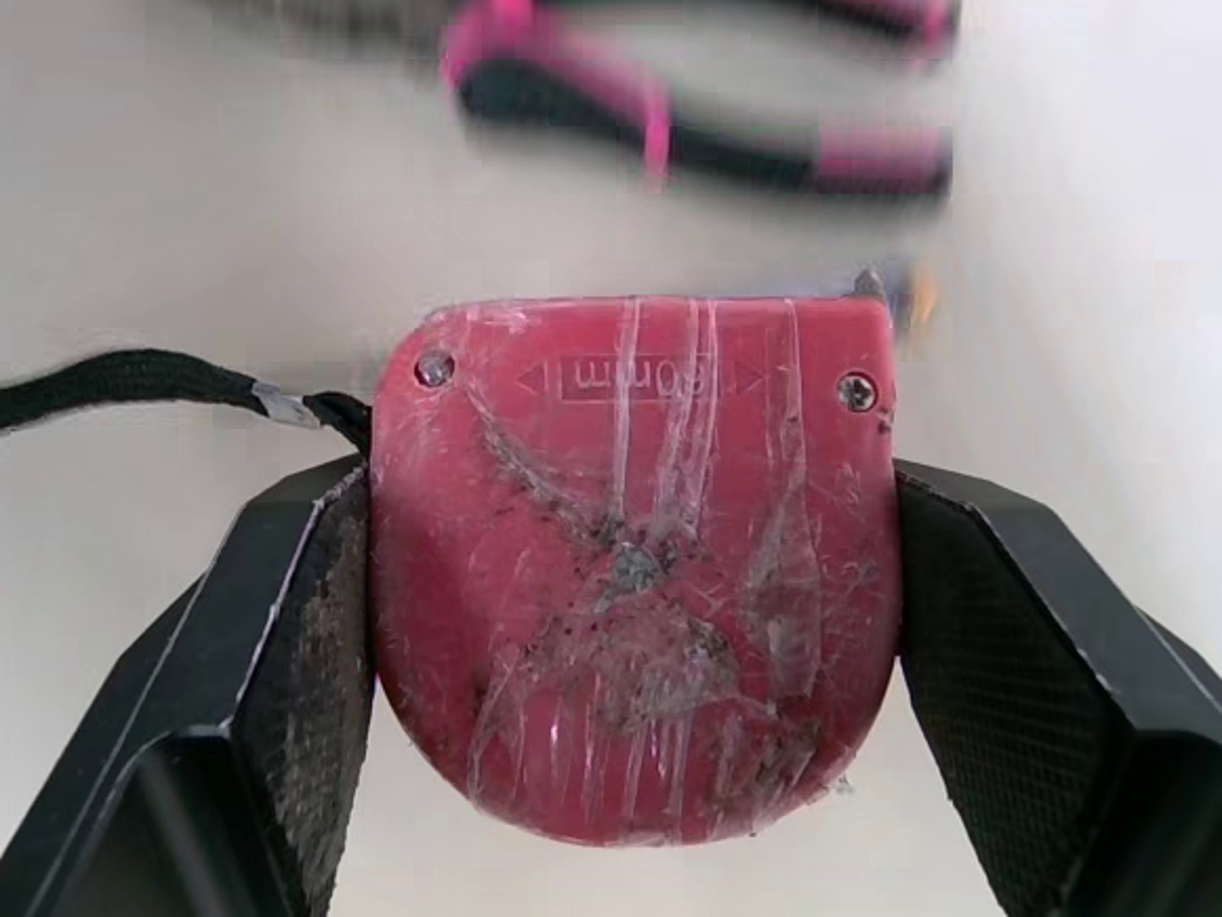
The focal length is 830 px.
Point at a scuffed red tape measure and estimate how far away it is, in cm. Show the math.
Position in the image: (636, 543)
Edges: (636, 299), (636, 842)
Size in pixels = 842 - 299 = 543 px
Actual size ~ 5.5 cm
Depth = focal length * actual size / size in pixels = 830 * 5.5 / 543 = 8.4 cm
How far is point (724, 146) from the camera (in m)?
0.157
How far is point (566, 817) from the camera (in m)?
0.080
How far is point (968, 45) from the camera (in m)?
0.173
